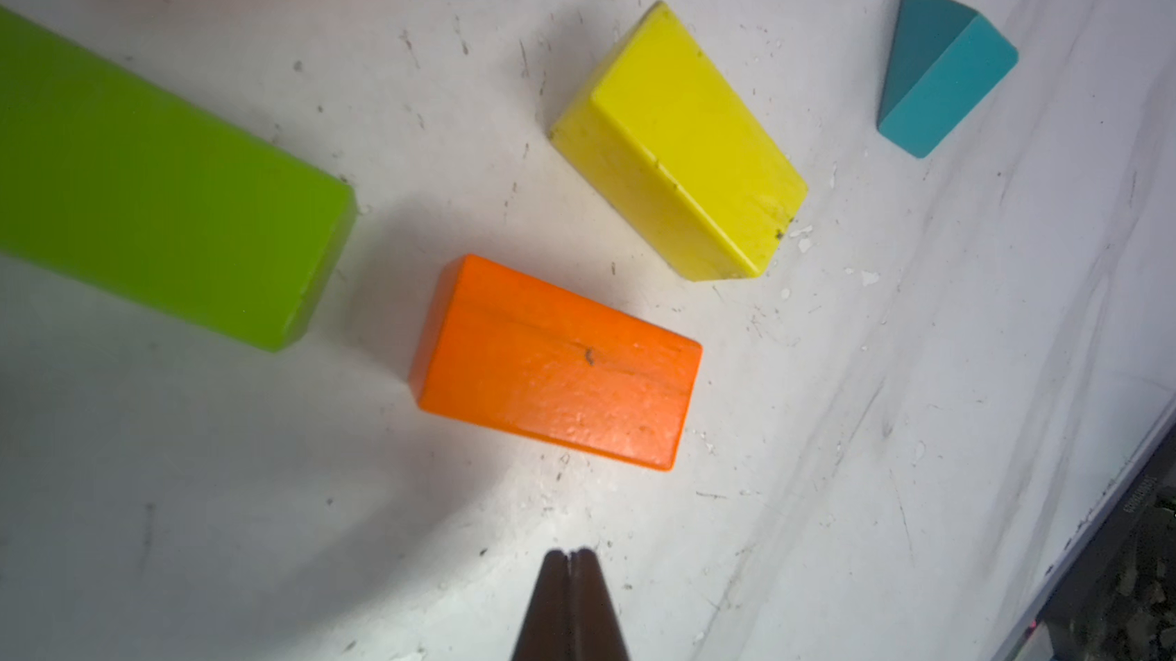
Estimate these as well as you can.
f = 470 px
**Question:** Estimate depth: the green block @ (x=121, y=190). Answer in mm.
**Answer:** approx. 69 mm

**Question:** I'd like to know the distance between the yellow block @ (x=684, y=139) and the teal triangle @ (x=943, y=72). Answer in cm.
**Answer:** approx. 12.7 cm

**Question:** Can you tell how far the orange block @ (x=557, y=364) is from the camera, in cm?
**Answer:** approx. 9.7 cm

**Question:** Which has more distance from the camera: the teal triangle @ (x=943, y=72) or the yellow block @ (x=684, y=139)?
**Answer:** the teal triangle

